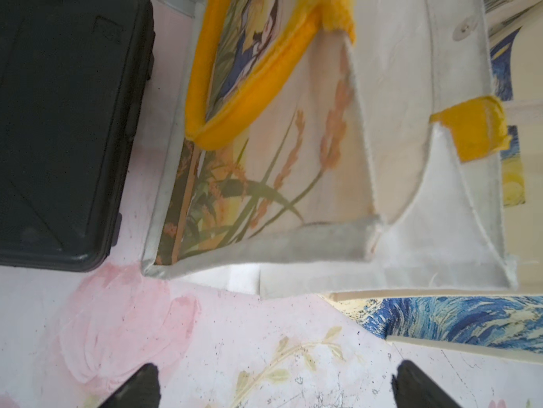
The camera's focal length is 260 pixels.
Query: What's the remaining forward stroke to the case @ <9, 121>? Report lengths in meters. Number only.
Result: 0.119
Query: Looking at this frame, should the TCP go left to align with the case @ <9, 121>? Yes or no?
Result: Yes
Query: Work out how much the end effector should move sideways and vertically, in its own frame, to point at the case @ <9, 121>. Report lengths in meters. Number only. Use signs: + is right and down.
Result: (-0.173, -0.069)
